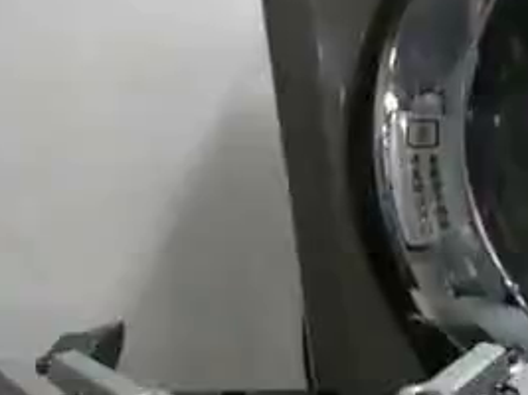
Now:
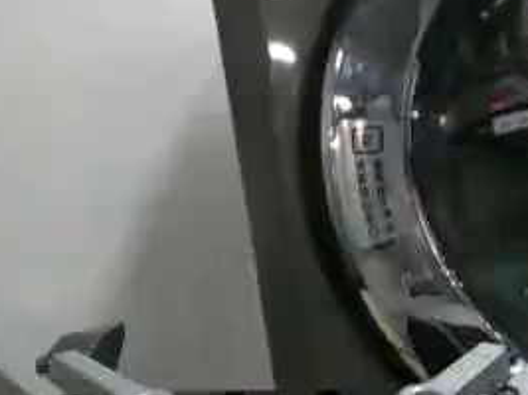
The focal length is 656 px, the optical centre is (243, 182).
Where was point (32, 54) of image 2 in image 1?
[66, 45]
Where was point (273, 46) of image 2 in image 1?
[323, 38]
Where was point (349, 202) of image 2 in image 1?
[400, 199]
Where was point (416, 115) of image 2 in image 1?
[470, 113]
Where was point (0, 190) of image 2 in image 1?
[31, 181]
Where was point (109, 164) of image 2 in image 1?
[140, 158]
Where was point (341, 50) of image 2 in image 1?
[393, 45]
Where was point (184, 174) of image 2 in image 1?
[216, 169]
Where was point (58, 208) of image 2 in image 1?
[88, 200]
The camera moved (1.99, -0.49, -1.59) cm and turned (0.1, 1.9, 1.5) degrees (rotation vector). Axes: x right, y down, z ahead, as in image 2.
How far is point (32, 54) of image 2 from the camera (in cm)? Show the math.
Match in image 1: (66, 45)
Lens distortion: small
Without the rotation = (66, 45) rotated by (-0.1, -1.9, -1.5) degrees = (39, 50)
Disparity in x = 39 − 32 = 7 px, too small to triangulate
Estimated depth ≈ 137.4 cm
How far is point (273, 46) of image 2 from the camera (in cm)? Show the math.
Match in image 1: (323, 38)
Lens distortion: small
Without the rotation = (323, 38) rotated by (-0.1, -1.9, -1.5) degrees = (297, 38)
Disparity in x = 297 − 273 = 24 px
Pixels from centre = 297 − 243 = 54 px
Depth = (focal length × move right − pixels from centre × move ahead) / disparity = (656 × 1.99 − 54 × (-1.59)) / 24 = (1305.44 − (-85.86)) / 24 = 1391.3 / 24 = 58.0 cm
